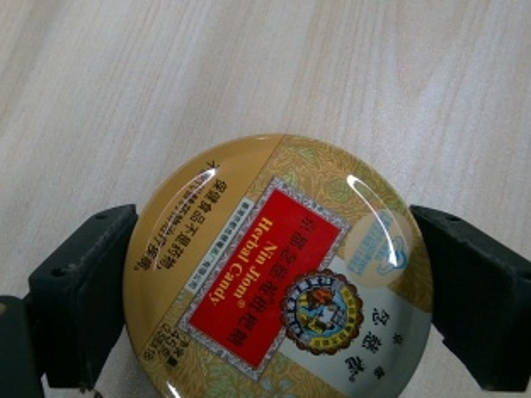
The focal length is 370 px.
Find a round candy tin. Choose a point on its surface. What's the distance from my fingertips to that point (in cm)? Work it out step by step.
Where the fingertips would meet: at (271, 225), depth ≈ 11.2 cm
Round candy tin: at (276, 288), depth ≈ 7.5 cm
Ahead = object depth − fingertip depth = 7.5 − 11.2 = -3.7 cm
Right of the fingertips ≈ -0.3 cm
Down from the fingertips ≈ 1.1 cm
Distance = √(ahead² + right² + down²) = √((-3.7)² + (-0.3)² + 1.1²) = 3.9 cm
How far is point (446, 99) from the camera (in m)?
0.117
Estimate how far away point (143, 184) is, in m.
0.110
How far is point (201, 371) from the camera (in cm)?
8.0
